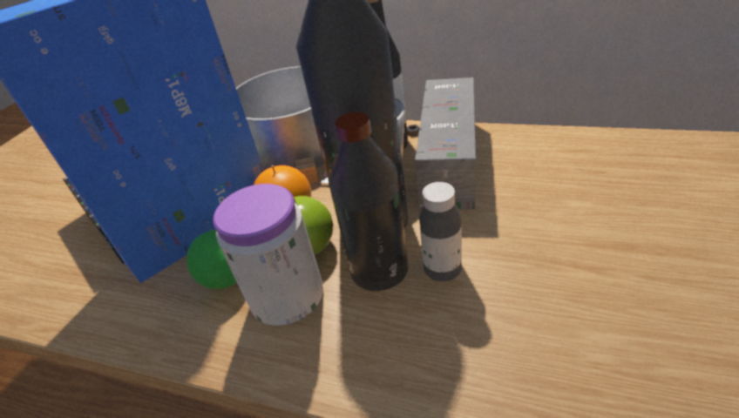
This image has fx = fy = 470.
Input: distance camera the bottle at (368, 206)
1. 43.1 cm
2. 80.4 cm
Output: 1
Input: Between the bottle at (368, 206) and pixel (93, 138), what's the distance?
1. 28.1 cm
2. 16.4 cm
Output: 1
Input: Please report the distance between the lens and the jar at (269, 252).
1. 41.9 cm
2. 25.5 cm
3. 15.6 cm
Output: 1
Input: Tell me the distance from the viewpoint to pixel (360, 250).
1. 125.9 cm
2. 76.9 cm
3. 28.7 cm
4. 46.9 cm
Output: 4
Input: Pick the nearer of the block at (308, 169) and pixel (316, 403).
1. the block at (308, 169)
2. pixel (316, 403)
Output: 2
